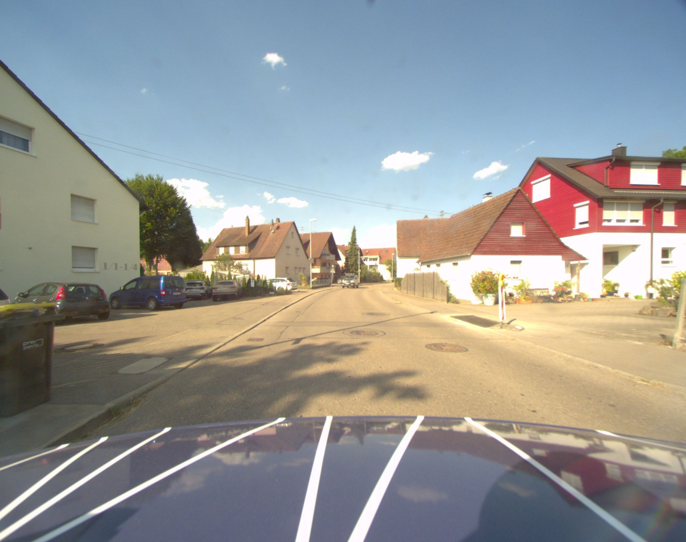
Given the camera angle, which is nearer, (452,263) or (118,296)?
(118,296)

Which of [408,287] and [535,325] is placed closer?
[535,325]

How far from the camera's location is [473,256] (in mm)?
16657

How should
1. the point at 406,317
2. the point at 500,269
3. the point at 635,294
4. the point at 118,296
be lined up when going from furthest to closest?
the point at 635,294, the point at 500,269, the point at 118,296, the point at 406,317

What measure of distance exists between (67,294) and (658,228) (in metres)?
30.9

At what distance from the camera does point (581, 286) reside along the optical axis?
724 inches

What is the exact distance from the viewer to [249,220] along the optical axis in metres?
39.8

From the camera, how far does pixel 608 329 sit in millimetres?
9326

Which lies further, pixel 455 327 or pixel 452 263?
pixel 452 263

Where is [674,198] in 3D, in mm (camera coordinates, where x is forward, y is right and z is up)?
(18309, 20824, 4537)

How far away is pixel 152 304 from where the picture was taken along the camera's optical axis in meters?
13.2

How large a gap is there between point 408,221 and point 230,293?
97.8 feet

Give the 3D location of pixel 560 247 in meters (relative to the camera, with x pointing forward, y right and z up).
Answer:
(17.54, 13.46, 1.45)

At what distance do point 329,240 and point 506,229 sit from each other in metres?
44.8

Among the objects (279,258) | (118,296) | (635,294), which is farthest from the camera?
(279,258)

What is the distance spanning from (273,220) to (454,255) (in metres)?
27.0

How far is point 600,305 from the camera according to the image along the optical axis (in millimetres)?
17022

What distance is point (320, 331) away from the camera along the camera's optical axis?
8.29 metres

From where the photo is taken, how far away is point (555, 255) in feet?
57.2

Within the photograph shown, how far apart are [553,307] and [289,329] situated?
16.1m

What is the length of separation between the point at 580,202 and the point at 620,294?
22.3 ft

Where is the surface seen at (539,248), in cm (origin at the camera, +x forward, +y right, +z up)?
(1728, 1198, 134)

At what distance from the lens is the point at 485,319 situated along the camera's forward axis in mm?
11171
